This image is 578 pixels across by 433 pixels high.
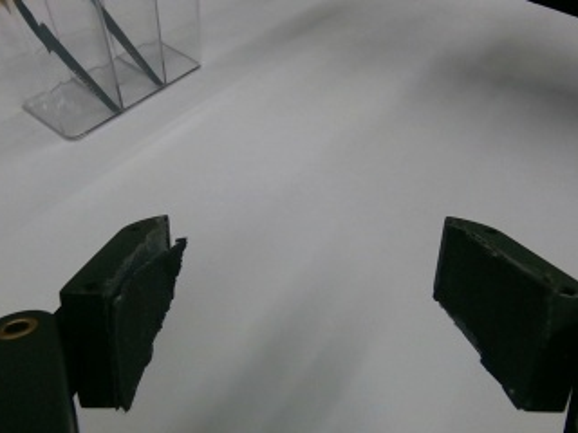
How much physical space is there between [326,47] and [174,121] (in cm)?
16.7

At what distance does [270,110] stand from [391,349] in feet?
0.61

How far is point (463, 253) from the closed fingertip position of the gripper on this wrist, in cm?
4.2

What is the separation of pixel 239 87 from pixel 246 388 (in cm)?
22.4

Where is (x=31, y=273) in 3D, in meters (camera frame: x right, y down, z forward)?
(-0.131, 0.029, 0.193)

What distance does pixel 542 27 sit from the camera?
0.44 m

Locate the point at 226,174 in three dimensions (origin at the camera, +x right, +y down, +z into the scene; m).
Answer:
(-0.040, -0.027, 0.250)

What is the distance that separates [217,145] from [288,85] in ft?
0.30

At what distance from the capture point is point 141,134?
263 millimetres

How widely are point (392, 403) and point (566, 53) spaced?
0.42 meters

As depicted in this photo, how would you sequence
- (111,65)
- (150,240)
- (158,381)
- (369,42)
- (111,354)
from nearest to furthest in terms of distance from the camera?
1. (111,354)
2. (150,240)
3. (158,381)
4. (111,65)
5. (369,42)

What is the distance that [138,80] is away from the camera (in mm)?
269

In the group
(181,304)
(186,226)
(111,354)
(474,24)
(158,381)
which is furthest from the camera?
(474,24)

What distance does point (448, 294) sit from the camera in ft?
0.33

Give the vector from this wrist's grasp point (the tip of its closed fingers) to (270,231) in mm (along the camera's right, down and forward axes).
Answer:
(-16, 1, 114)

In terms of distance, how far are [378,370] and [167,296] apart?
0.13 m

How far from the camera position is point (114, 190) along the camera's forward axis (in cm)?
23.2

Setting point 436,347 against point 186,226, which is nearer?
point 436,347

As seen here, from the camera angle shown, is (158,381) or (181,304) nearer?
(158,381)

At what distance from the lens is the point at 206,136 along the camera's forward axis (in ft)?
0.88

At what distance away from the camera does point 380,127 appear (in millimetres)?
299

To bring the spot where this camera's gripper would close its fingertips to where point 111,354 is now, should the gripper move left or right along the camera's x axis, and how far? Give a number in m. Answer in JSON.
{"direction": "left", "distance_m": 0.035}

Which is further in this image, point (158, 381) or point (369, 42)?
point (369, 42)

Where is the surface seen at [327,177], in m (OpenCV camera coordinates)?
(0.025, -0.026, 0.260)

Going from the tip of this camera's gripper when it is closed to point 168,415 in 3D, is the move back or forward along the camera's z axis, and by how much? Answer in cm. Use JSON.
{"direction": "forward", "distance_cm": 4.9}

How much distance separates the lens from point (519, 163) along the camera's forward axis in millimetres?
295

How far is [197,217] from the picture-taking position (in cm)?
22.7
